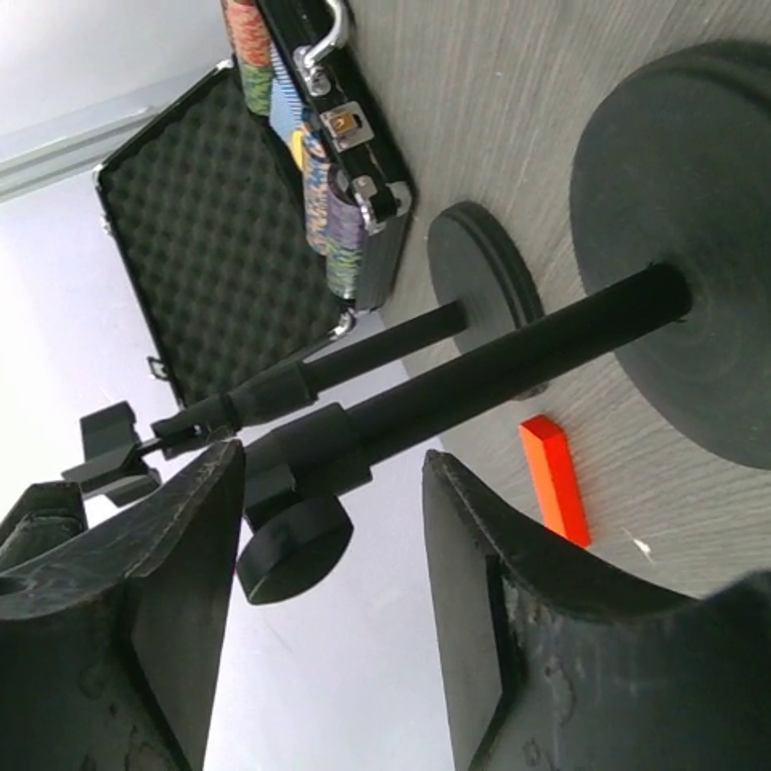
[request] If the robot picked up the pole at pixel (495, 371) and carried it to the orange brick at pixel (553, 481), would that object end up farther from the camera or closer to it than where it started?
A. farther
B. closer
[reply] A. farther
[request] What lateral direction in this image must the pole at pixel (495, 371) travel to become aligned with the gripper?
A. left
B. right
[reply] A. left
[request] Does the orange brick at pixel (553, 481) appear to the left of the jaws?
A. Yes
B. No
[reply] B. No
